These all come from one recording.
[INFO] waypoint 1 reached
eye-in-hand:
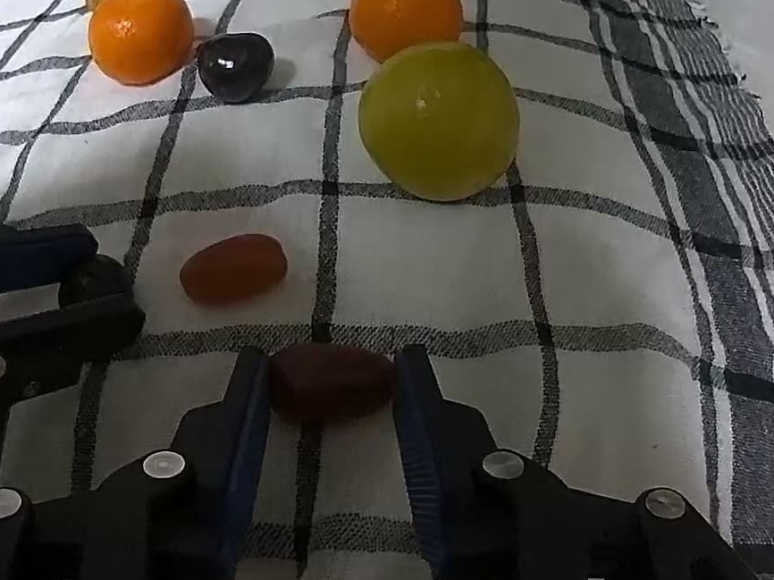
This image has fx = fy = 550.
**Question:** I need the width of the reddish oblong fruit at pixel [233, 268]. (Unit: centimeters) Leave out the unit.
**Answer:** 1.8

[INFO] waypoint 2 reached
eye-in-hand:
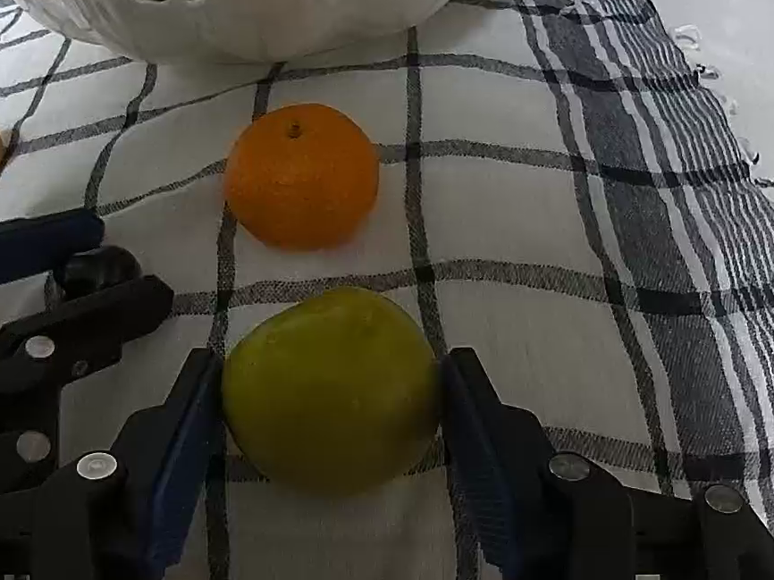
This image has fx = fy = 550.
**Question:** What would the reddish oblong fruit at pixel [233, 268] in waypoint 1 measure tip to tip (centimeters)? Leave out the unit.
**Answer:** 3.0

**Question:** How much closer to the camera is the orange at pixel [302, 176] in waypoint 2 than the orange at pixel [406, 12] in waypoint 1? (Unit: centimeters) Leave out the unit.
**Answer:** 4.7

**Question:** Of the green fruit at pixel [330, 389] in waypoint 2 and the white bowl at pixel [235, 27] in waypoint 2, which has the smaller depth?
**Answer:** green fruit

